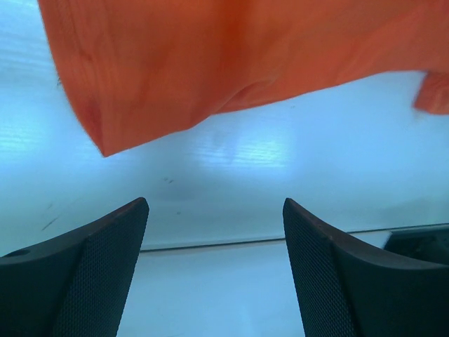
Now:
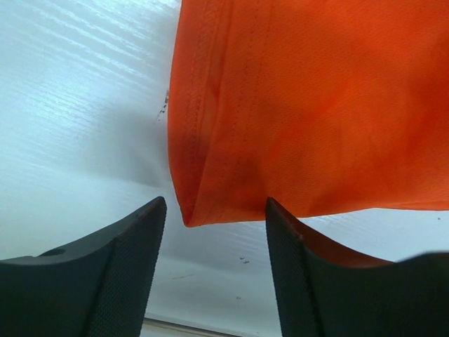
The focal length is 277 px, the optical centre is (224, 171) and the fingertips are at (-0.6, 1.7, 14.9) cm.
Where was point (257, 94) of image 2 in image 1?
[117, 51]
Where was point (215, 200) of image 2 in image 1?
[116, 136]
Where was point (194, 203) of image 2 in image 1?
[102, 141]
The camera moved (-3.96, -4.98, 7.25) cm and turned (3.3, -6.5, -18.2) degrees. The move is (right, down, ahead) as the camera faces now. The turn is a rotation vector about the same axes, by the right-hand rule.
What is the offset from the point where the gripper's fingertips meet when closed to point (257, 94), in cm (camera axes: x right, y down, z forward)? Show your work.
Match in image 1: (117, 51)
Lens distortion: small
With the camera's turn undone = (117, 51) rotated by (-3.3, 6.5, 18.2) degrees = (191, 51)
Shift in x = 191 - 257 = -66 px
Pixels from centre = 191 - 224 = -33 px
Depth = (focal length * move right - pixels from centre * move ahead) / shift = (277 * (-3.96) - (-33) * 7.25) / (-66) = (-1096.92 - (-239.25)) / (-66) = -857.67 / (-66) = 13.0 cm
Right of the camera = (x - centre x) * depth / focal length = (257 - 224) * 13.0 / 277 = 1.5 cm
Down from the camera = (y - centre y) * depth / focal length = (94 - 171) * 13.0 / 277 = -3.6 cm
Offset = (right, down, depth) - fingertips = (1.5, -3.6, 13.0) - (-0.6, 1.7, 14.9) = (2.1, -5.3, -1.9) cm
Would closing now pinch that exact spot? no
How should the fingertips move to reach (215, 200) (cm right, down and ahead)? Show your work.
Match in image 1: (116, 136)
Lens distortion: small
With the camera's turn undone = (116, 136) rotated by (-3.3, 6.5, 18.2) degrees = (164, 127)
Shift in y = 127 - 200 = -73 px
Pixels from centre = 127 - 171 = -44 px
Depth = (focal length * move down - pixels from centre * move ahead) / shift = (277 * (-4.98) - (-44) * 7.25) / (-73) = (-1379.46 - (-319)) / (-73) = -1060.46 / (-73) = 14.5 cm
Right of the camera = (x - centre x) * depth / focal length = (215 - 224) * 14.5 / 277 = -0.5 cm
Down from the camera = (y - centre y) * depth / focal length = (200 - 171) * 14.5 / 277 = 1.5 cm
Offset = (right, down, depth) - fingertips = (-0.5, 1.5, 14.5) - (-0.6, 1.7, 14.9) = (0.1, -0.2, -0.4) cm
Would closing now pinch that exact spot? yes
